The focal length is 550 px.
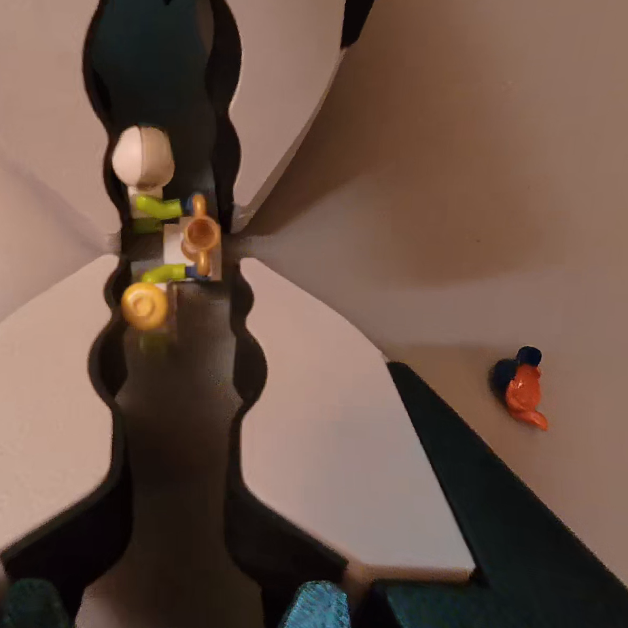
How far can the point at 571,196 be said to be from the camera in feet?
0.62

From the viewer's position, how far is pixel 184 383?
0.15 m

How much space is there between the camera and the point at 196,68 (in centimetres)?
15.6

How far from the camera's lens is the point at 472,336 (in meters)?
0.18

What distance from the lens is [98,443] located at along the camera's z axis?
0.238ft

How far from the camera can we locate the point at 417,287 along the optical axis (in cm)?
17.2

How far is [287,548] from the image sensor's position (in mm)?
69
